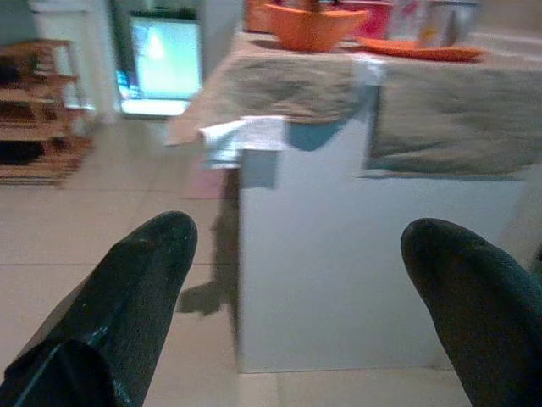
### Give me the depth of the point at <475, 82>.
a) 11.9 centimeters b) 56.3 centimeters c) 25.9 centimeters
b) 56.3 centimeters

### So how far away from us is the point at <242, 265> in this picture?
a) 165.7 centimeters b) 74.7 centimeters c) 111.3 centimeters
b) 74.7 centimeters

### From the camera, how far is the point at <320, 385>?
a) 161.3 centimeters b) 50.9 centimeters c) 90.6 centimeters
c) 90.6 centimeters

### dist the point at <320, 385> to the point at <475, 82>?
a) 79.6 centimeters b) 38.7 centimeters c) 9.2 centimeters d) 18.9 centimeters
a) 79.6 centimeters

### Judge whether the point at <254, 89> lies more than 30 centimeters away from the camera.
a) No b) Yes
b) Yes

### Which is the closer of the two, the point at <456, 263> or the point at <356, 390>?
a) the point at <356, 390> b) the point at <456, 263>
b) the point at <456, 263>

